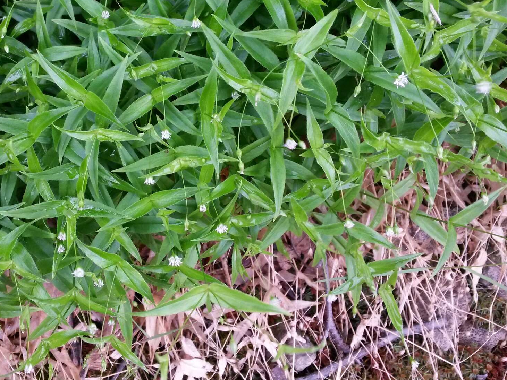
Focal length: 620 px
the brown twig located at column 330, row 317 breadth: 0.7cm.
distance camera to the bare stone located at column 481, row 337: 63.3cm.
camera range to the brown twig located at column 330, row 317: 60.8cm.
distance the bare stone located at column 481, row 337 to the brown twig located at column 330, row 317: 16.4cm.
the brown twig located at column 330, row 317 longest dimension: 9.4cm.
